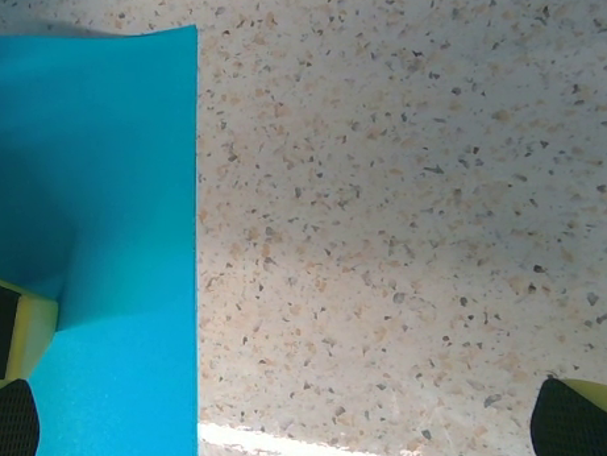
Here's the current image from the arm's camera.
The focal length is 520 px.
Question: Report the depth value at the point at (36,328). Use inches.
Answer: Close to 6.4 inches.

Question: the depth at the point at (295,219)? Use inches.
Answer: 6.5 inches or so.

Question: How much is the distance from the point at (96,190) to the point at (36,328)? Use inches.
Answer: I'd say 2.2 inches.

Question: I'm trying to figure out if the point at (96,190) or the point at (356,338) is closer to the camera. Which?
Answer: Closer: the point at (356,338)

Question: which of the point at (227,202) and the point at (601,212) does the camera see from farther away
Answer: It's the point at (227,202).

